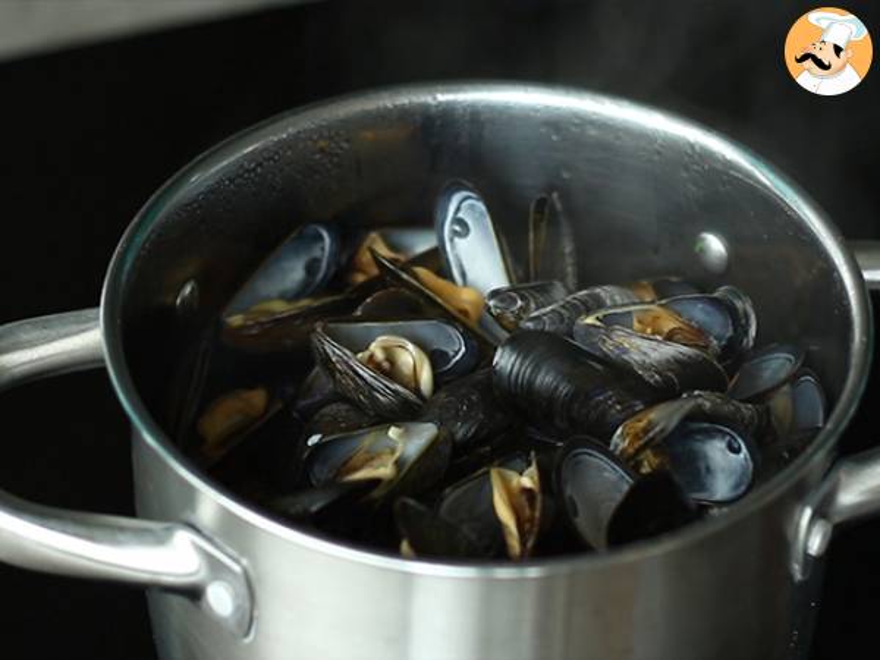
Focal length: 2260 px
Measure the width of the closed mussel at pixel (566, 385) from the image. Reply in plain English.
The width across the closed mussel at pixel (566, 385) works out to 27 mm.
